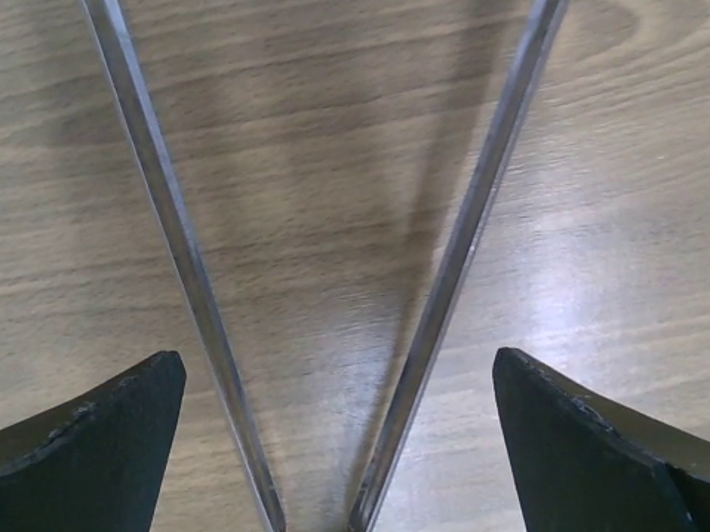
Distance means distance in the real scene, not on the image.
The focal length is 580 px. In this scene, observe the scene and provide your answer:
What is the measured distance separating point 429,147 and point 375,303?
5.0cm

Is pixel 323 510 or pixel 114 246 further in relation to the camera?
pixel 323 510

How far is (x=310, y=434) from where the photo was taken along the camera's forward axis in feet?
0.637

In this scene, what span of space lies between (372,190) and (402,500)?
0.361ft

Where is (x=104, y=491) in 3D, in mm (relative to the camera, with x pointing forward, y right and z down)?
(99, -44, 40)

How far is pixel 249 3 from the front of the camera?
16.0 centimetres

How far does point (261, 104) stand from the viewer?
16.7 centimetres

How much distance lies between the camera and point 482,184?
0.573ft

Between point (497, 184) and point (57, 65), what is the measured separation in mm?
131

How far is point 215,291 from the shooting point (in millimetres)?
180

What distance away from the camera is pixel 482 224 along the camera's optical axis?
17.8 centimetres

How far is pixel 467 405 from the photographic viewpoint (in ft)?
0.635

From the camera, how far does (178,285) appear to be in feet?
0.588

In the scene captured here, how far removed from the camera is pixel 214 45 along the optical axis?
6.39 inches

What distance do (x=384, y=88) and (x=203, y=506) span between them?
15.3cm

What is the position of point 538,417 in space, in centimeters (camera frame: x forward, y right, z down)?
(11.8, 3.8, 3.1)

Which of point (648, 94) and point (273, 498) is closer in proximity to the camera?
point (648, 94)

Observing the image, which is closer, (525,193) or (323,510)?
(525,193)

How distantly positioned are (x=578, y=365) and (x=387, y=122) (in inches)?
3.97

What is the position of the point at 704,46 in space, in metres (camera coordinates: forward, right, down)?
(0.168, 0.099, -0.062)

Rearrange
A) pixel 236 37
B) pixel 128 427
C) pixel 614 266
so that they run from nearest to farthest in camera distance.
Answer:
pixel 128 427 → pixel 236 37 → pixel 614 266

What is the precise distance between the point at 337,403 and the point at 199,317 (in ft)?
0.175

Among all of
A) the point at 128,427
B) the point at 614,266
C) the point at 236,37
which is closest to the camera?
the point at 128,427
